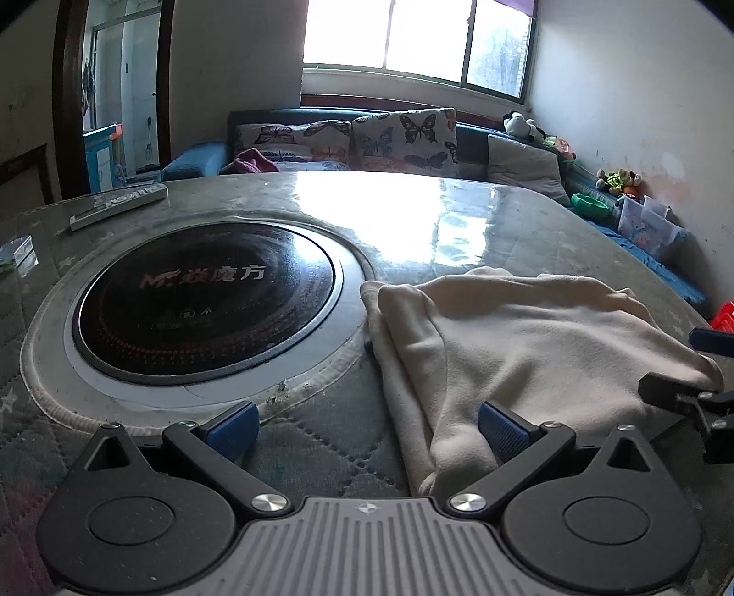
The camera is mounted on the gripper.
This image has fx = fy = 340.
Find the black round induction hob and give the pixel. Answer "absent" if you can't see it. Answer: (202, 294)
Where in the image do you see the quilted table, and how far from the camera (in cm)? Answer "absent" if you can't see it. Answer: (321, 440), 15 centimetres
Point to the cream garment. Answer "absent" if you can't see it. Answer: (527, 349)
